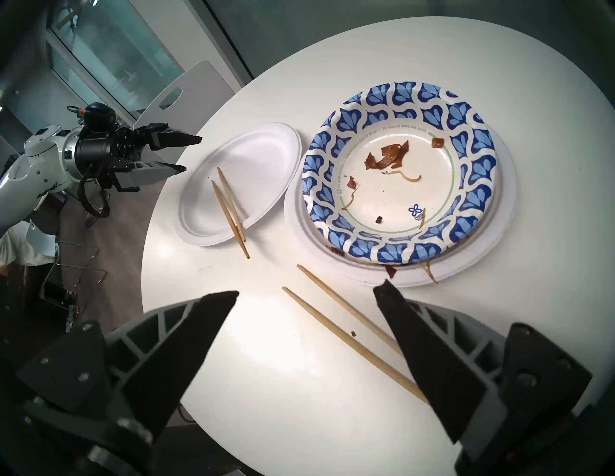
Distance of the white plate at (259, 161) from the lens?
=> The white plate at (259, 161) appears at a camera distance of 402 millimeters.
I'm about to grab the blue-patterned plate at (391, 113). How wide is it?
=> The estimated width of the blue-patterned plate at (391, 113) is 176 millimeters.
So how far away from us is the blue-patterned plate at (391, 113) in this picture?
=> The depth of the blue-patterned plate at (391, 113) is 238 millimeters.
how far apart the white plate at (259, 161) and the blue-patterned plate at (391, 113)
=> The segment joining the white plate at (259, 161) and the blue-patterned plate at (391, 113) has a length of 238 millimeters.
